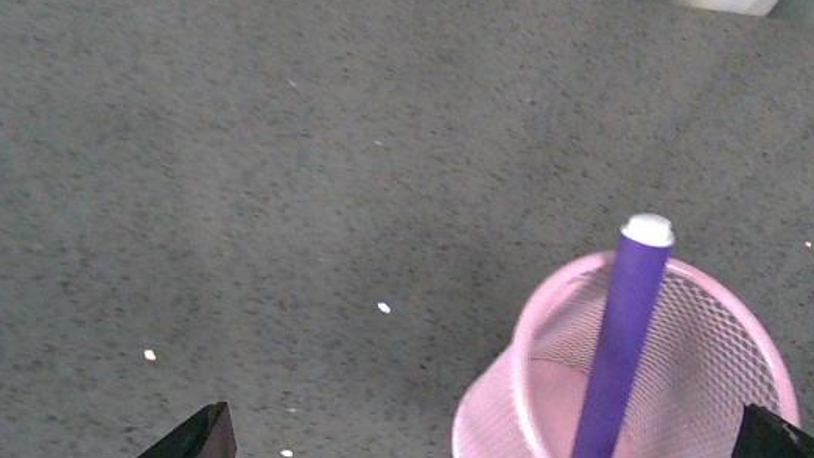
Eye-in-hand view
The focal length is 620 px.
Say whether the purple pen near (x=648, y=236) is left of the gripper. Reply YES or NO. NO
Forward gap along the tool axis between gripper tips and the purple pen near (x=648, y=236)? 3.2 in
